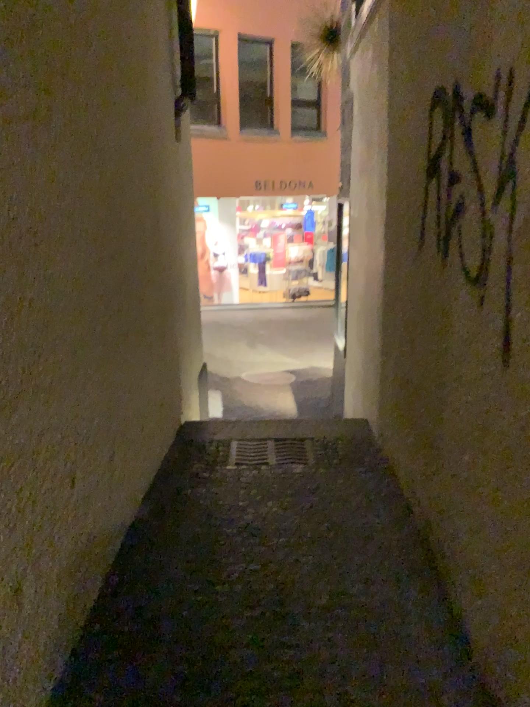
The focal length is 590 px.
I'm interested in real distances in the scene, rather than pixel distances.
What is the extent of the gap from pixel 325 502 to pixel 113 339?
1325 mm

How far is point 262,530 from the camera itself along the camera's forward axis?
2.69 meters

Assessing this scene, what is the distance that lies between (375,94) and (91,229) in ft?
7.07

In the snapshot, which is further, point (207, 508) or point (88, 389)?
point (207, 508)

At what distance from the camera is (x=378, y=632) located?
2008 mm

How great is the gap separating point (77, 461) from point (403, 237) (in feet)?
5.74

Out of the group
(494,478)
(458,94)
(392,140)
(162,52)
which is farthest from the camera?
(162,52)

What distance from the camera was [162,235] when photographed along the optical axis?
356 centimetres

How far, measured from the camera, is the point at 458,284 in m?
1.88

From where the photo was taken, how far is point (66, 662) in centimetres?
186

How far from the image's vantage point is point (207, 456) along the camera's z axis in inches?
141

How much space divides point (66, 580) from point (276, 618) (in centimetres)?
74

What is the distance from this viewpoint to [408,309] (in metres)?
2.67

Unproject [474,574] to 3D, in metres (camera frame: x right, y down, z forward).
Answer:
(0.63, 0.68, 1.76)

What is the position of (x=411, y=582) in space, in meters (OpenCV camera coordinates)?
(0.57, 0.91, 2.27)

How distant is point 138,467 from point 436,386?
151 centimetres

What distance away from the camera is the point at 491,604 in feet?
5.27

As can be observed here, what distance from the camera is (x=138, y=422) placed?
292 cm

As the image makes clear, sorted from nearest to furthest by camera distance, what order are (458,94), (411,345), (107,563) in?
(458,94) → (107,563) → (411,345)

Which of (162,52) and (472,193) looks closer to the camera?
(472,193)

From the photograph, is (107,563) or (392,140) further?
(392,140)

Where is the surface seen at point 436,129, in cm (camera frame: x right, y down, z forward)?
(61, -77, 209)

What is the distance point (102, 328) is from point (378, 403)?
80.7 inches
